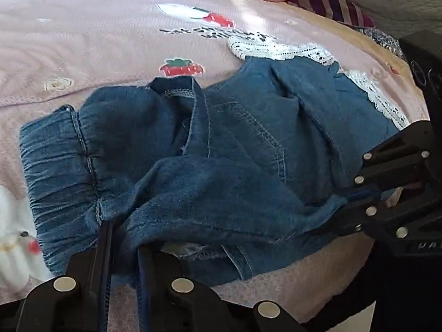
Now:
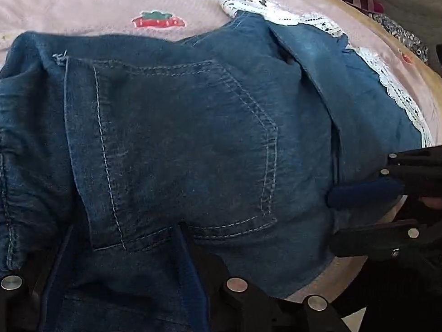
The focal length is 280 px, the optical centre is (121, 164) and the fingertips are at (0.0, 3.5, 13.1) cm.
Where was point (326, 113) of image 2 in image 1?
[320, 135]
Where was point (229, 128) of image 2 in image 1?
[249, 151]
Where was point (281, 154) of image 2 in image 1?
[288, 166]
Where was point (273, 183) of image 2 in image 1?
[284, 188]
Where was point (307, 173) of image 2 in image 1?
[309, 181]
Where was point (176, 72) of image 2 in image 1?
[209, 111]
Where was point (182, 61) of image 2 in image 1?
[212, 103]
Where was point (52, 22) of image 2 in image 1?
[93, 72]
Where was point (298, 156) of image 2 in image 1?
[301, 168]
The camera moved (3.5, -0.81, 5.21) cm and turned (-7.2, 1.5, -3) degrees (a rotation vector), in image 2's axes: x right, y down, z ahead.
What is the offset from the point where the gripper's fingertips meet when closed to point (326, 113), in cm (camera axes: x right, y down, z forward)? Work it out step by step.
In image 1: (320, 135)
Lens distortion: too large to triangulate
Depth ≈ 15.5 cm
Right of the camera ≈ 14.4 cm
Down from the camera ≈ -3.6 cm
Offset = (right, down, depth) − fingertips = (14.4, -3.6, 15.5) − (0.0, 3.5, 13.1) = (14.4, -7.1, 2.4) cm
Between the fingers? no
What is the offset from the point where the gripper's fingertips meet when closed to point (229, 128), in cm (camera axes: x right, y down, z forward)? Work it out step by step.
In image 1: (249, 151)
Lens distortion: too large to triangulate
Depth ≈ 13.1 cm
Right of the camera ≈ 5.4 cm
Down from the camera ≈ -1.8 cm
Offset = (right, down, depth) − fingertips = (5.4, -1.8, 13.1) − (0.0, 3.5, 13.1) = (5.4, -5.3, 0.0) cm
Between the fingers? no
